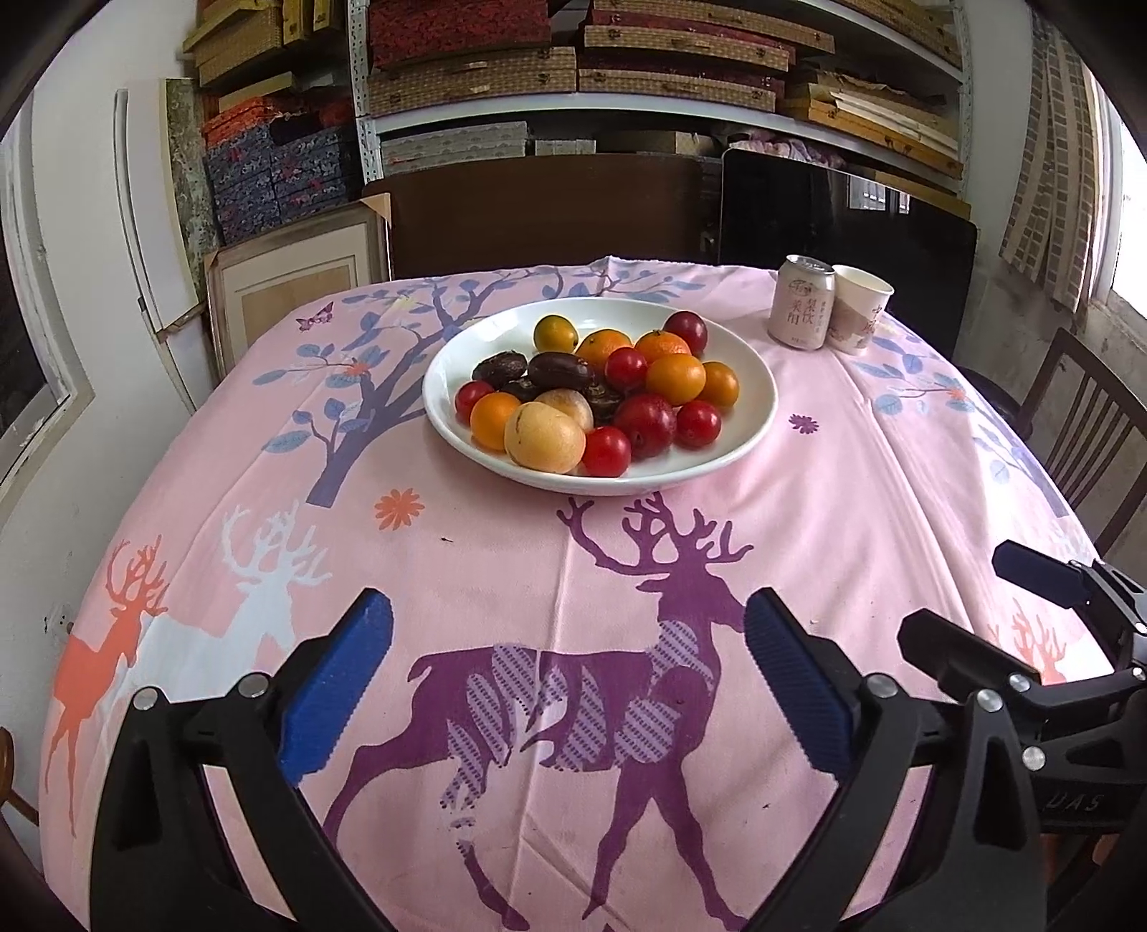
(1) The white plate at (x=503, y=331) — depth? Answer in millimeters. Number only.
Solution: 375
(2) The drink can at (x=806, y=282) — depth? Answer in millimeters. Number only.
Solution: 355
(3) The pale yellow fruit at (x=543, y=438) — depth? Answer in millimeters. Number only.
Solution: 219
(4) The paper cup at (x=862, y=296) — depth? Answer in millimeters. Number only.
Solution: 345
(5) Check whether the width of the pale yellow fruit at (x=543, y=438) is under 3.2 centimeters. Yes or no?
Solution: no
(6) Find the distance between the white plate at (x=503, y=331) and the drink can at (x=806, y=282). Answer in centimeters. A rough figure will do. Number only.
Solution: 30
